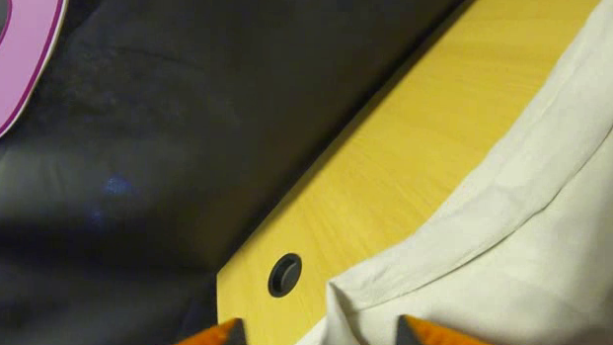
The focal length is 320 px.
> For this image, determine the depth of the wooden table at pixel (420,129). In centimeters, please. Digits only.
29.3
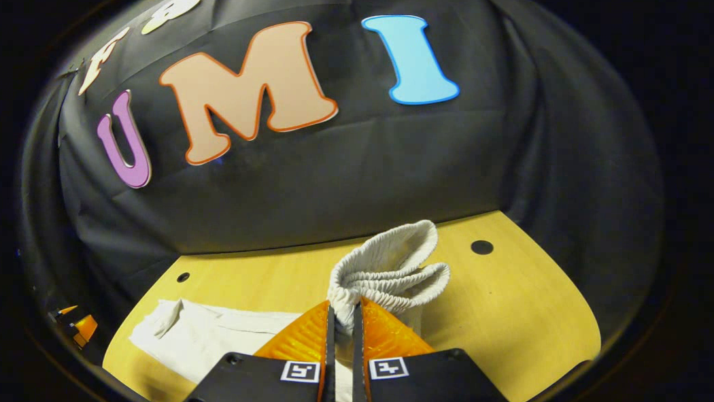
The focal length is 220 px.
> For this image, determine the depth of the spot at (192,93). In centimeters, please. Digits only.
29.7
